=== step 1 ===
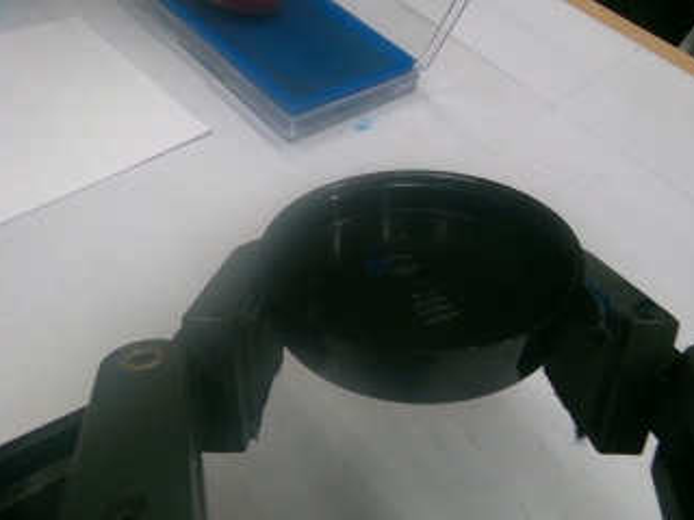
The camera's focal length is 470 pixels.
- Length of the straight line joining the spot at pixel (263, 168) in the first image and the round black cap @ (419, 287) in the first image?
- 13.4 cm
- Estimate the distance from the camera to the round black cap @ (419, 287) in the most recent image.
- 8.2 cm
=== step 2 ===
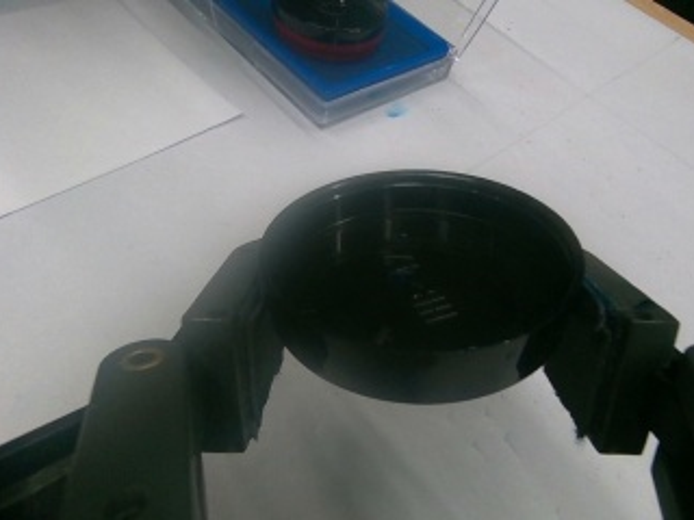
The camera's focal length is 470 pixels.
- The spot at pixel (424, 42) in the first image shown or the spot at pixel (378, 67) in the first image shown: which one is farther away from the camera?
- the spot at pixel (424, 42) in the first image shown
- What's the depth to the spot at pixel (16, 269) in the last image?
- 14.5 cm
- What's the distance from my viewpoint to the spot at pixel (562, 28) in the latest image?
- 30.7 cm
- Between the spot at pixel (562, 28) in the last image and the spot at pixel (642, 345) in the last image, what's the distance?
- 30.9 cm
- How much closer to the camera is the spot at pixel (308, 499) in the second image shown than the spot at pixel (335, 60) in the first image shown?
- 11.1 cm
